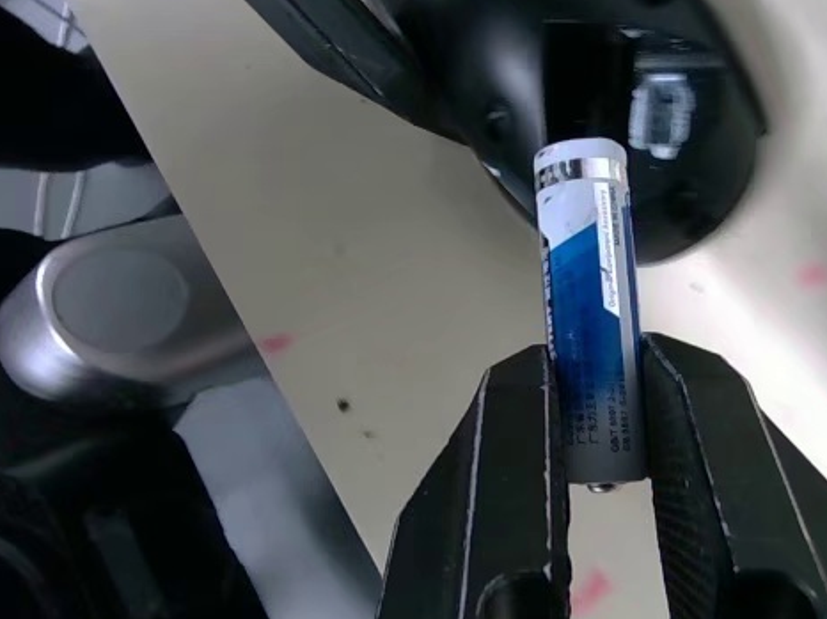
Q: How much jaw opening does the battery at (x=593, y=325) require?
A: 0.012 m
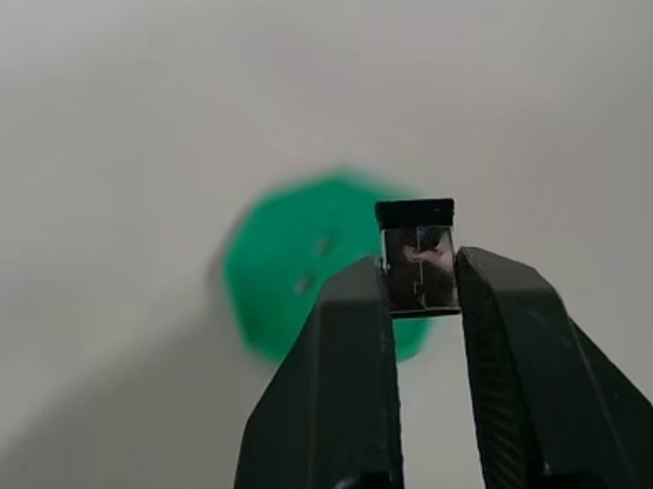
Q: How much jaw opening does the receiver at (x=420, y=261) require?
A: 0.011 m
